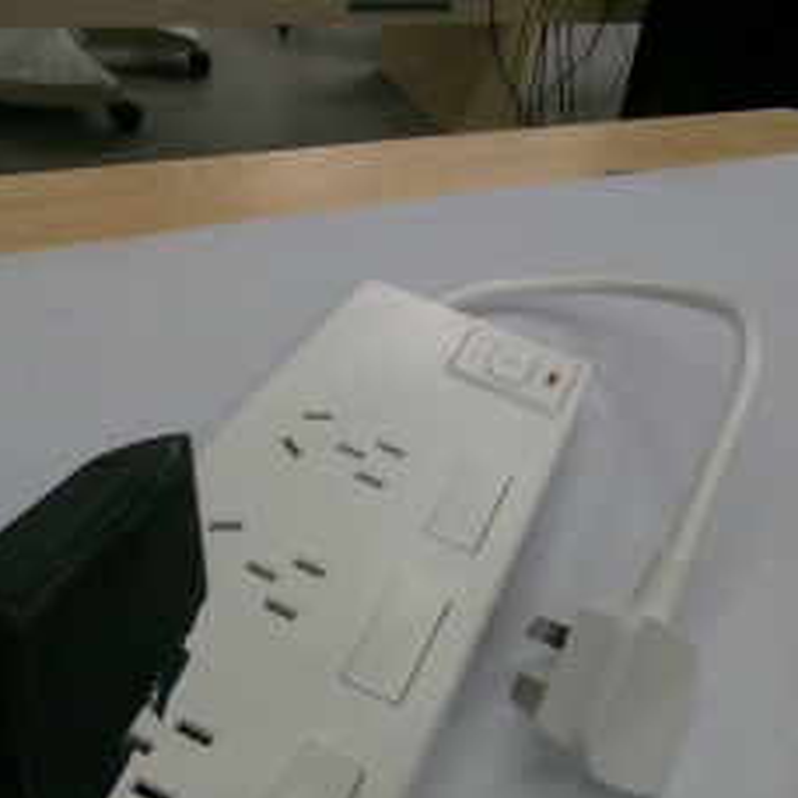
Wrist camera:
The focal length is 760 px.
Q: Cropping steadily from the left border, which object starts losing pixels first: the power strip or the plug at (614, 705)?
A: the power strip
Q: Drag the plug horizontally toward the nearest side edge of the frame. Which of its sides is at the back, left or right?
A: left
